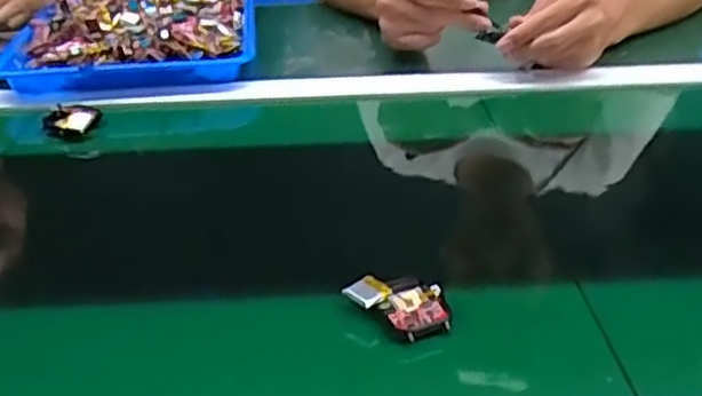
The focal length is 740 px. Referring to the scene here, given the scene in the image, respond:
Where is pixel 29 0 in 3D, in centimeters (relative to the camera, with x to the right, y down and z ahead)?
(-40.8, -25.0, 94.2)

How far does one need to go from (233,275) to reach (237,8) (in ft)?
2.122

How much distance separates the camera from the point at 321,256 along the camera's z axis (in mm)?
1263

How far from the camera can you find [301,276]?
1.305 metres

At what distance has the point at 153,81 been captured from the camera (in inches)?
26.94

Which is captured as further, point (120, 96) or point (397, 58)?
point (397, 58)

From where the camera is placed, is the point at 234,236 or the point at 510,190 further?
the point at 234,236

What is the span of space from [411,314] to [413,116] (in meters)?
0.405

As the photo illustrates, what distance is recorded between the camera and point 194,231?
1.395 m

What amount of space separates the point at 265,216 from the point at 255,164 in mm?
96

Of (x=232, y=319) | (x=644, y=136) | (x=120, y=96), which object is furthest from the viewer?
(x=644, y=136)

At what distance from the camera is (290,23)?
864mm

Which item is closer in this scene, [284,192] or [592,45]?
[592,45]

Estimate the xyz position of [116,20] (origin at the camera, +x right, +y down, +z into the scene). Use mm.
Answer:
(-247, -187, 782)

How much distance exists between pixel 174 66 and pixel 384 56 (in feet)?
0.730

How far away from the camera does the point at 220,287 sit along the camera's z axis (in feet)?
4.576

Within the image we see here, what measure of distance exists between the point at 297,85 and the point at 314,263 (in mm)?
619

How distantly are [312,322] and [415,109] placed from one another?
0.392m

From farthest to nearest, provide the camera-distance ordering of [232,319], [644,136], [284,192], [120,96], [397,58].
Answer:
1. [284,192]
2. [644,136]
3. [397,58]
4. [120,96]
5. [232,319]

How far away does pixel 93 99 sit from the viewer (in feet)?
2.234

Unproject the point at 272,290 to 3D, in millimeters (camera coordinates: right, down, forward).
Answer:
(-141, 166, 1341)

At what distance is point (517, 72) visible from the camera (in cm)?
74.1

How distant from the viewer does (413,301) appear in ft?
1.374
